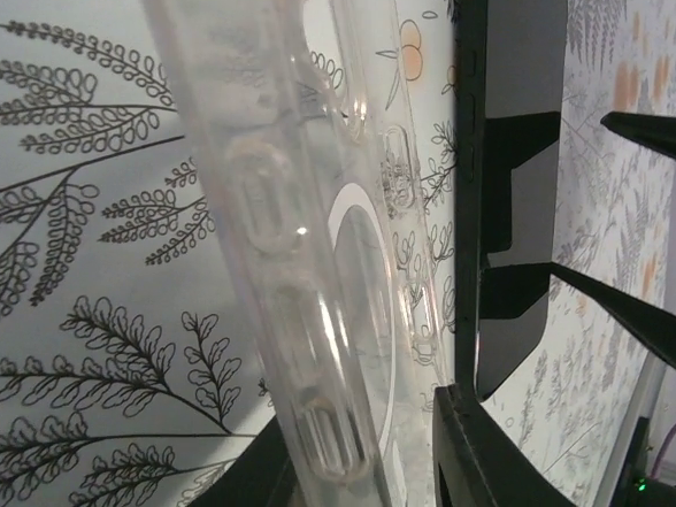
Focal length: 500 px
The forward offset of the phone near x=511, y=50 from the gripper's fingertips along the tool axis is 95 mm.
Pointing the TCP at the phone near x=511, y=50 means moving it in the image up.
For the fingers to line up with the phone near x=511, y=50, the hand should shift 40 mm right.
